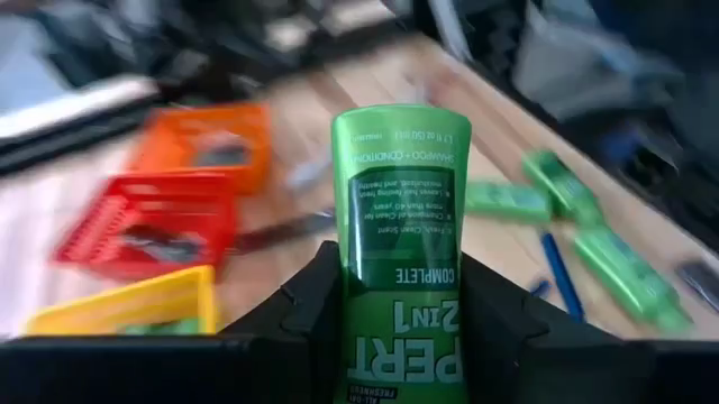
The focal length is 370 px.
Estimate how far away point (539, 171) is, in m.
0.38
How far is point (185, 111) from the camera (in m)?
0.48
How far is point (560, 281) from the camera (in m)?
0.32
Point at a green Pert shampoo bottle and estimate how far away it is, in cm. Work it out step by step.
Pixel: (400, 225)
Edges: (339, 254), (460, 254)
Size in the image = 460 - 339 = 121 px
Physical size: about 2.9 cm
Distance from the camera = focal length * physical size / size in the image = 370 * 2.9 / 121 = 8.9 cm
